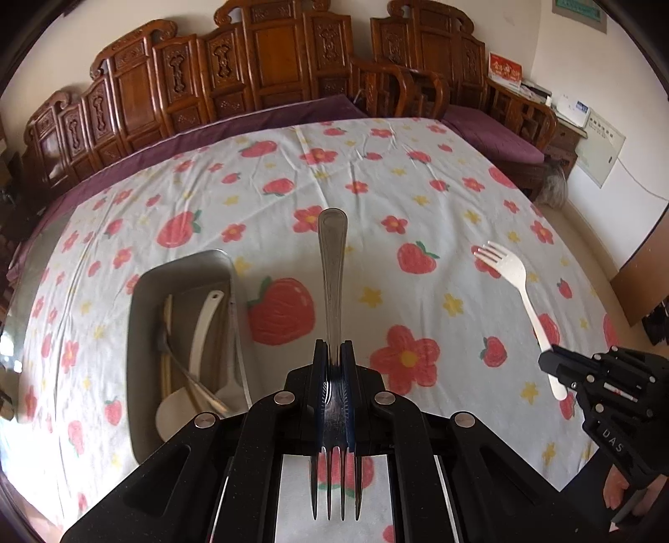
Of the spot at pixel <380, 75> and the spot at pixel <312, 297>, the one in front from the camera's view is the spot at pixel <312, 297>.
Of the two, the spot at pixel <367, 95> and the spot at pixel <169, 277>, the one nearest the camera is the spot at pixel <169, 277>.
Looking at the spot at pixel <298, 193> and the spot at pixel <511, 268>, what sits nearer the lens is the spot at pixel <511, 268>.
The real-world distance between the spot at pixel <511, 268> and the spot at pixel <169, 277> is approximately 33 centimeters.
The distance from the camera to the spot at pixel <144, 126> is 80 centimeters.
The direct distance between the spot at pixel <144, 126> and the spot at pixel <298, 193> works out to 114 centimeters.
